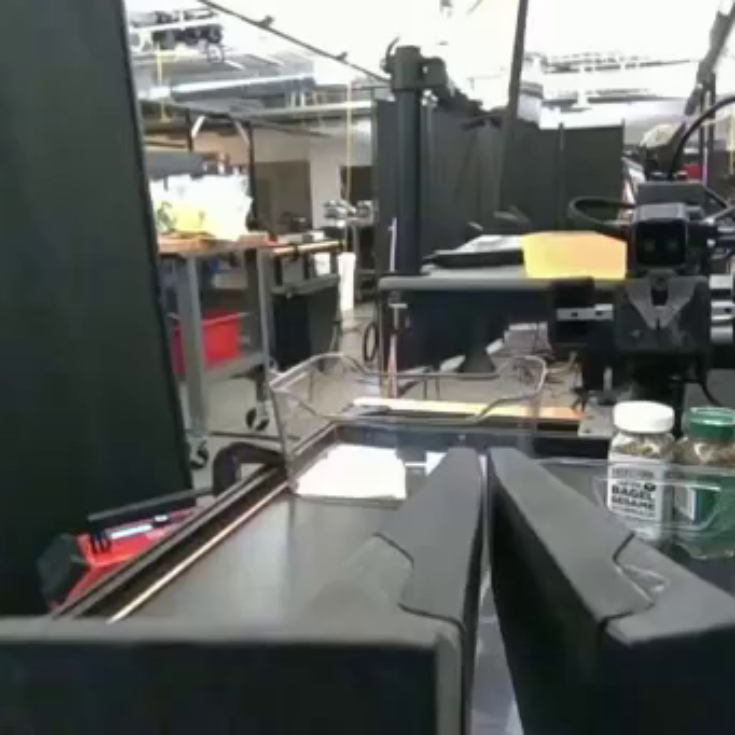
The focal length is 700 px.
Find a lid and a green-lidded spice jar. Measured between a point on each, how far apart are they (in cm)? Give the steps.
Lid: at (641, 414), depth ~ 53.0 cm
Green-lidded spice jar: at (708, 501), depth ~ 50.7 cm
Difference across the image ~ 7.4 cm
Depth difference = 53.0 - 50.7 = 2.3 cm
Total distance = sqrt(difference across the image**2 + depth difference**2) = sqrt(7.4**2 + 2.3**2) = 7.7 cm
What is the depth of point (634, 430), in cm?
52.8
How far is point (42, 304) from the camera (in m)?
1.585
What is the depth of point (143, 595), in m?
0.490
